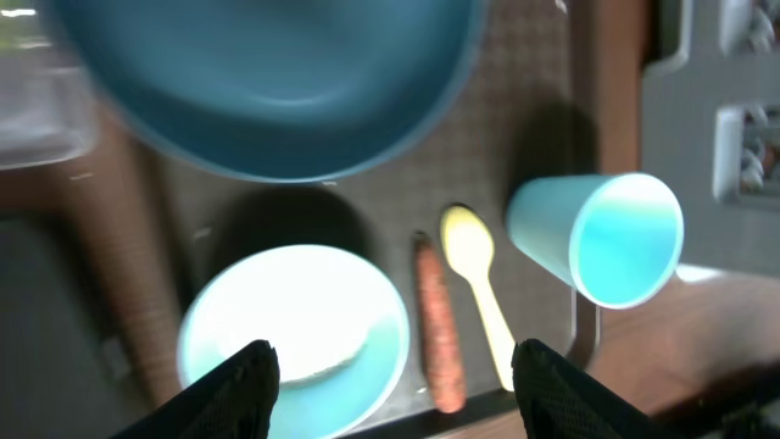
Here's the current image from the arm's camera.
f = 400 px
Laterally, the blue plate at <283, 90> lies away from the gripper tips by 64 mm left.
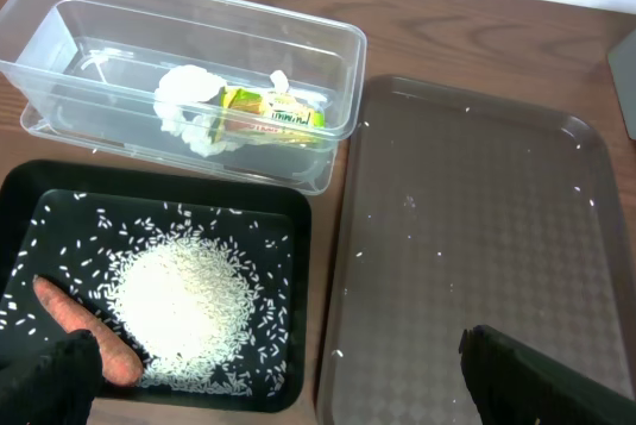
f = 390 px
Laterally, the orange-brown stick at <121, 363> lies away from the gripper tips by 119 mm left.
